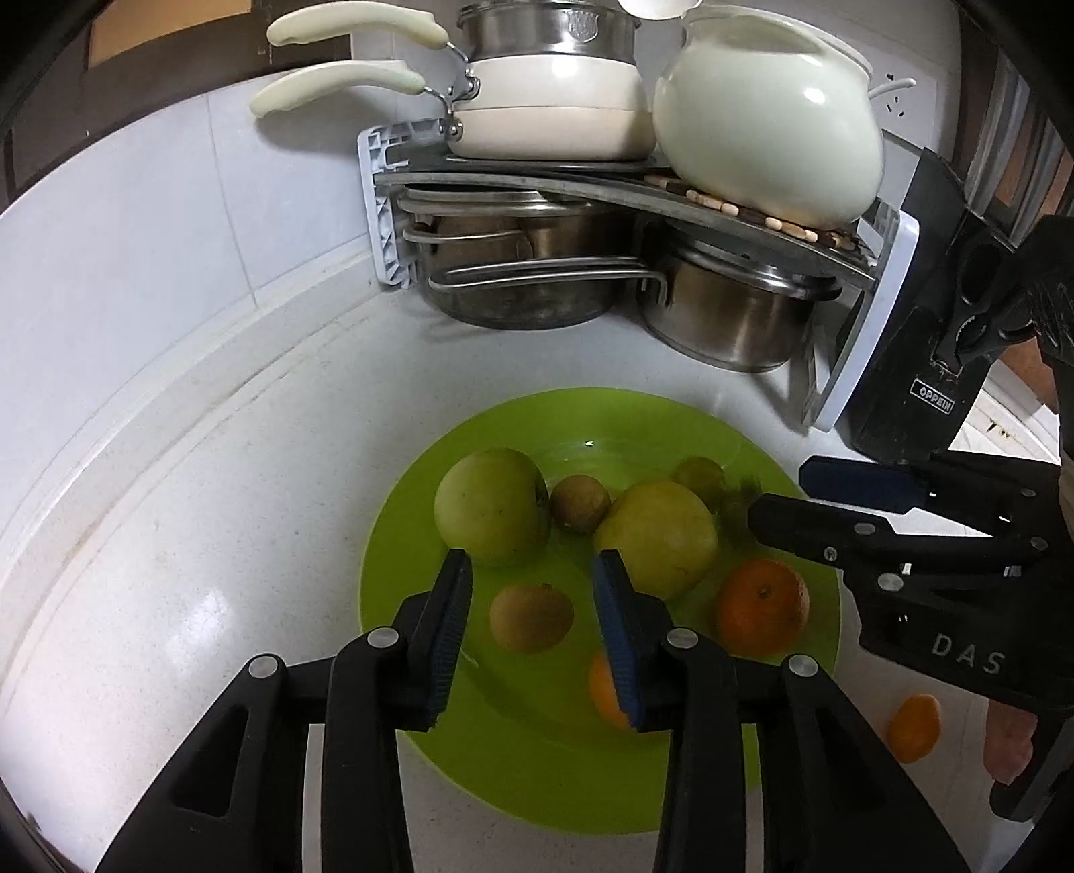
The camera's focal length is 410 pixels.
Q: gripper aperture needed for the green fruit seen at (490, 504) in cm? Reply in plain English.
A: That'd be about 4.5 centimeters.
Q: Find the depth of the green fruit seen at (490, 504). (Unit: cm) Reply in plain English.
A: The green fruit seen at (490, 504) sits about 15.3 centimeters away.
Q: What distance separates the green plate seen at (520, 734) from the green fruit seen at (490, 504) in cm? Reply in plain English.
A: That's roughly 8.8 centimeters.
